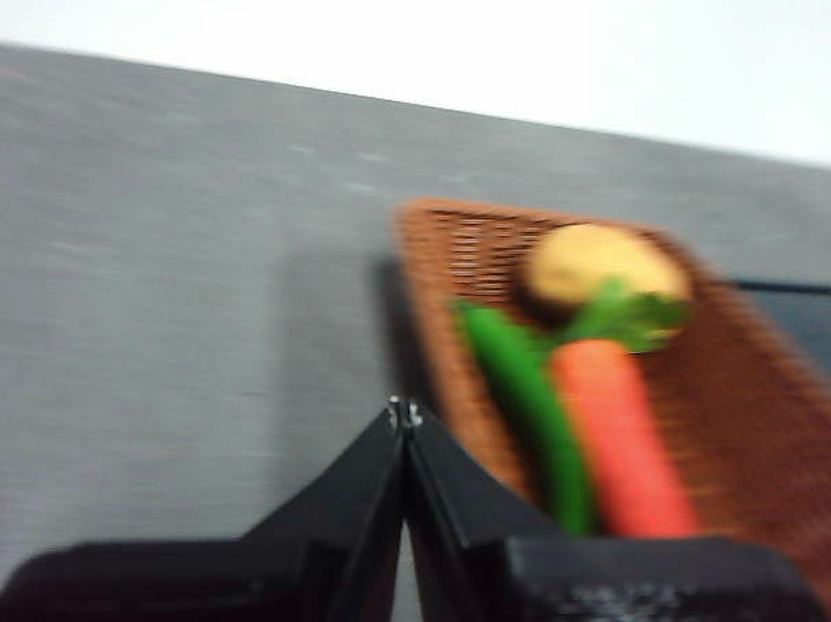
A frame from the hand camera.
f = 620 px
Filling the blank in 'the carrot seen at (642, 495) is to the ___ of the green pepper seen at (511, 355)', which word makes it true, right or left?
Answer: right
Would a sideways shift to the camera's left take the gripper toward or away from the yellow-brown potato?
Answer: away from
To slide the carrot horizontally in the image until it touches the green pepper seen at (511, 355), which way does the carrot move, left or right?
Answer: left
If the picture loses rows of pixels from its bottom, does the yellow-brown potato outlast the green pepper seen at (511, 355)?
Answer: yes
